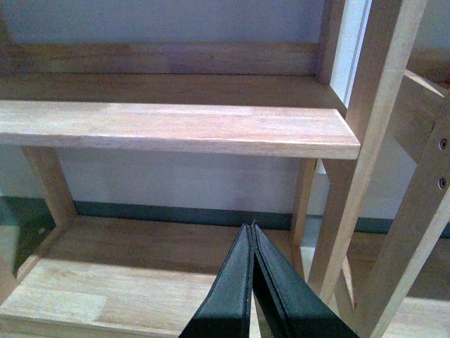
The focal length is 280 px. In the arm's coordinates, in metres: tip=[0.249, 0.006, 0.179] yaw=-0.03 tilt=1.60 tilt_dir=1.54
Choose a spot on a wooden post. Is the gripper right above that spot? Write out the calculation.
Wooden post: pixel (422, 217)
Spot straight below the gripper: below the picture
Error right in the picture ≈ 0.230 m
Error up in the picture ≈ 0.196 m
Picture right, in the arm's axes = (cos(yaw), sin(yaw)) = (cos(-0.03), sin(-0.03)) = (1.000, -0.030)
Picture up, in the arm's axes = (-sin(yaw), cos(yaw)) = (0.030, 1.000)
Move = error right × picture right + error up × picture up = 0.230 × (1.000, -0.030) + 0.196 × (0.030, 1.000) = (0.236, 0.189) m
Goal = tip + move = (0.249, 0.006) + (0.236, 0.189) = (0.485, 0.195) m
Length of the move = √(0.236² + 0.189²) = 0.302 m
Lined up (within 0.02 m)? 0.302 ≥ 0.02, so no
